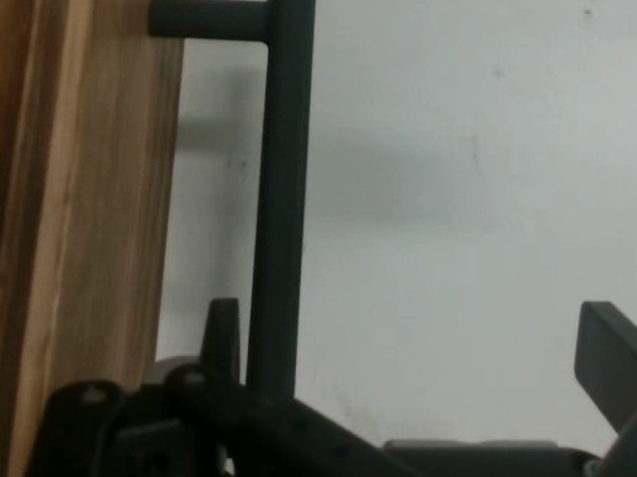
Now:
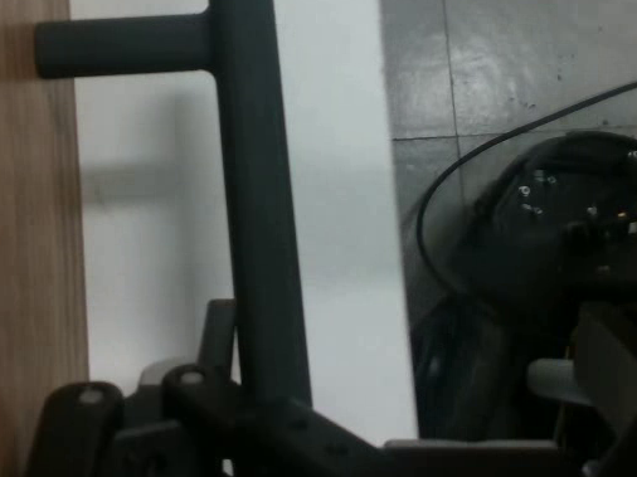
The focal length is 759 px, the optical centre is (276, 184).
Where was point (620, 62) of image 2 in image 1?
out of view
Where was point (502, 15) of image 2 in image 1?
out of view
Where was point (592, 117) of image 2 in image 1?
out of view
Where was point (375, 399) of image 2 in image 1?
out of view
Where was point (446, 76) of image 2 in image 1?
out of view
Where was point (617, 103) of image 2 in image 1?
out of view
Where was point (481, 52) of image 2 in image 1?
out of view
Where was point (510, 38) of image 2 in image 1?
out of view
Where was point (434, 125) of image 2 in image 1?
out of view
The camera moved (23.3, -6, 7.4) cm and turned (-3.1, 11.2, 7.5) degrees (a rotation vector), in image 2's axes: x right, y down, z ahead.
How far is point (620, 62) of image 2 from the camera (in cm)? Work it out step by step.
Same point in image 1: out of view, so can't triangulate
Estimated depth ≈ 114.0 cm
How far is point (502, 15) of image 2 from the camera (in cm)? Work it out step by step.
Same point in image 1: out of view, so can't triangulate
Estimated depth ≈ 112.9 cm
